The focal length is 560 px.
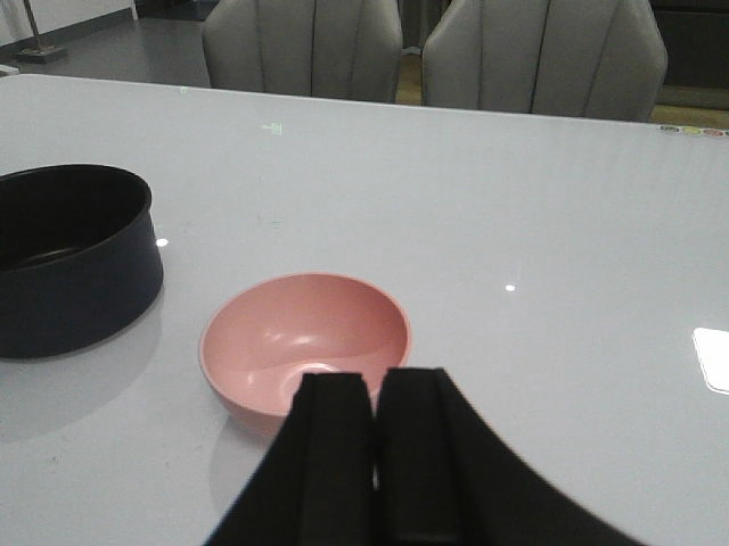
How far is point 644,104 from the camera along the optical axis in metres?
1.060

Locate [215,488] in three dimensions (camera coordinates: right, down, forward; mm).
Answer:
(-86, 135, 332)

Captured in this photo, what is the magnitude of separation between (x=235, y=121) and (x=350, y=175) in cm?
25.4

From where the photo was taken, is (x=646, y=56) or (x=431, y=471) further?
(x=646, y=56)

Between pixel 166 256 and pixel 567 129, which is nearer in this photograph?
pixel 166 256

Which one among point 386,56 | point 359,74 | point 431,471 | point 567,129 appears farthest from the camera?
point 359,74

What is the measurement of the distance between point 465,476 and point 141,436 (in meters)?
0.335

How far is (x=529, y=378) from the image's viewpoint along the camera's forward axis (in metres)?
0.404

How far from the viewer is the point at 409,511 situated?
73 millimetres

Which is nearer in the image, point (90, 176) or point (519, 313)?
point (519, 313)

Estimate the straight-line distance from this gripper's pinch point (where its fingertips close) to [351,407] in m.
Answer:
0.022

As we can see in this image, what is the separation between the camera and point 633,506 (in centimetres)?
32.2

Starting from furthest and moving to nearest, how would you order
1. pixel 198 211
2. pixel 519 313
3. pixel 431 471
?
pixel 198 211
pixel 519 313
pixel 431 471

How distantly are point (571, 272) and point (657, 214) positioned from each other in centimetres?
16.1

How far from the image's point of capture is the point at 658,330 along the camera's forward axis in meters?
0.446

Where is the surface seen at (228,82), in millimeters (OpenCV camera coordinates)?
(-317, -422, 1342)

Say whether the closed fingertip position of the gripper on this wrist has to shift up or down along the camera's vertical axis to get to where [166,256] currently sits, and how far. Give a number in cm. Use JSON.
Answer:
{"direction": "up", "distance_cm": 3.5}

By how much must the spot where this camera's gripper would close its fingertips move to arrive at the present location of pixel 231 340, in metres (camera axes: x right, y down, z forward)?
(-0.090, 0.023, 0.262)

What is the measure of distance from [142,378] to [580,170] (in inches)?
21.49

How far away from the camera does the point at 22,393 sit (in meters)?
0.395

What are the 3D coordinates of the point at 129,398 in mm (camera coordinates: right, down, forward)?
(-160, 96, 389)

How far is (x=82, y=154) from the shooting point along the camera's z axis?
0.734 meters

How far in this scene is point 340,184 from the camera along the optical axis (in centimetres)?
65.9

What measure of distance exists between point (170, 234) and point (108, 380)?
19.7 cm

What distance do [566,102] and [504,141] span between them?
1.672 feet

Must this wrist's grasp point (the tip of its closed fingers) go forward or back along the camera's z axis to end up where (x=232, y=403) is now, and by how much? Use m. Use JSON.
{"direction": "forward", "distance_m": 0.197}

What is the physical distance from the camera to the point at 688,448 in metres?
0.354
